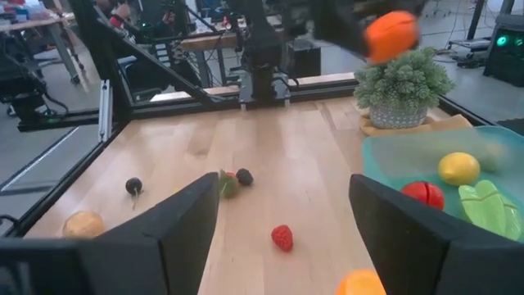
Q1. fingertips—the lemon at (x=458, y=167) distance?
A1. 32.7 cm

Q2. hmm, the tan wooden dish at (x=371, y=128)... left of my hand or right?
A2. right

Q3. How far does the TCP still need to travel forward to reach the level of the strawberry at (x=282, y=238)?
A3. 14.5 cm

Q4. vertical gripper-frame offset to the strawberry at (x=282, y=238)?
A4. down: 14.6 cm

Q5. What depth would a depth sensor at the camera report for the tan wooden dish at (x=371, y=128)?
A5. 47.7 cm

